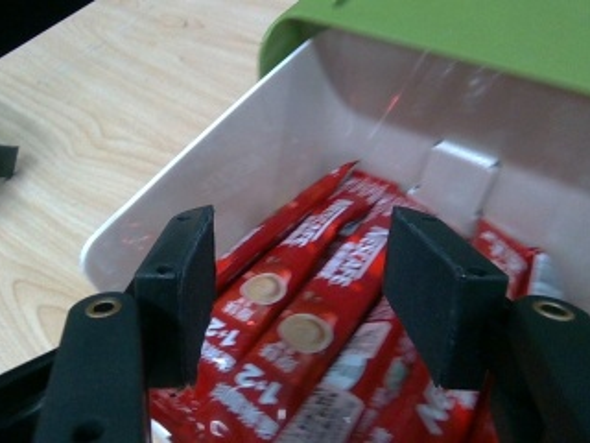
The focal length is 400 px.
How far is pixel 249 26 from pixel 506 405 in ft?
1.275

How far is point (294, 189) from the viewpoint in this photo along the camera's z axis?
0.190 m

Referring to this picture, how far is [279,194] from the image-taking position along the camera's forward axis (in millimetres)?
182

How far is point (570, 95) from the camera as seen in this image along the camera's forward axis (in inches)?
4.95

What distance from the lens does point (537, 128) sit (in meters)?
0.142

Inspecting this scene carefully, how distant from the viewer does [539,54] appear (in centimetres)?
12.4

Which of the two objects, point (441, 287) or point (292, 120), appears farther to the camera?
point (292, 120)

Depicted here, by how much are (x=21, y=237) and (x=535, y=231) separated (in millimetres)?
293

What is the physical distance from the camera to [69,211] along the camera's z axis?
0.262 meters

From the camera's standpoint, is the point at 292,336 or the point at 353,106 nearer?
the point at 292,336

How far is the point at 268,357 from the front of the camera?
0.122m

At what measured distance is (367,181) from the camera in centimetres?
20.3

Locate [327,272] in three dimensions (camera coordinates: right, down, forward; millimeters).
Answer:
(12, 19, 152)

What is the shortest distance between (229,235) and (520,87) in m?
0.114

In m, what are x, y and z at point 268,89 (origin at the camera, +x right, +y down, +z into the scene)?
(-0.010, -0.048, 0.144)

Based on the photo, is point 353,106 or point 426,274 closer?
point 426,274

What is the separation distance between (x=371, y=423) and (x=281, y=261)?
0.218 ft

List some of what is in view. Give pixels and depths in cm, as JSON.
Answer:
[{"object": "pale wooden worktop", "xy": [37, 146], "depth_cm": 30.4}, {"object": "white box", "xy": [240, 174], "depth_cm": 15.3}]
